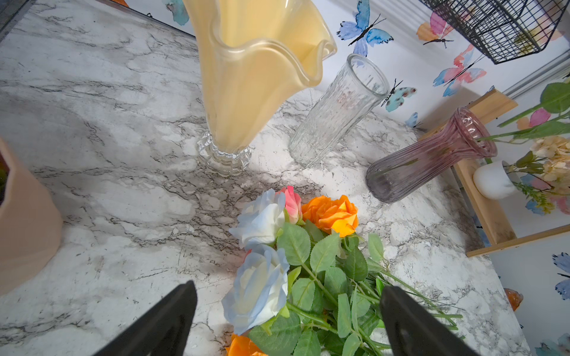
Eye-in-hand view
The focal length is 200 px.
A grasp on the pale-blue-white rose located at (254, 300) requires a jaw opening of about 5.2 centimeters.
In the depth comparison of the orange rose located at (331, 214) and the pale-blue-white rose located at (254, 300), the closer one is the pale-blue-white rose.
